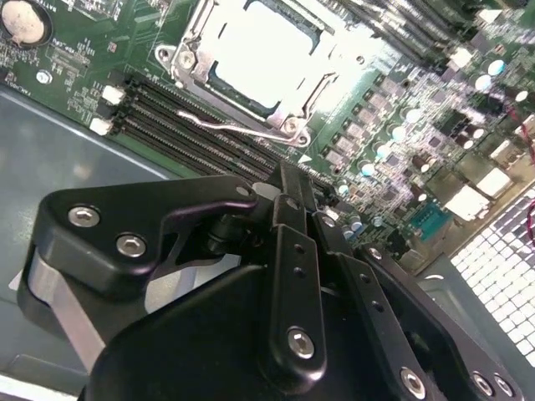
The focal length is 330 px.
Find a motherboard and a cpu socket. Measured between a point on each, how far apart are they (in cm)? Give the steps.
Motherboard: pixel (399, 100), depth ≈ 20.0 cm
Cpu socket: pixel (253, 58), depth ≈ 17.9 cm
Offset across the image ≈ 9.0 cm
Depth offset = 20.0 − 17.9 = 2.1 cm
Straight-line distance = √(offset across the image² + depth offset²) = √(9.0² + 2.1²) = 9.2 cm
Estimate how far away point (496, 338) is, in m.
0.17
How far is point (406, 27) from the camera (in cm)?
17.8
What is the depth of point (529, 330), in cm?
15.8
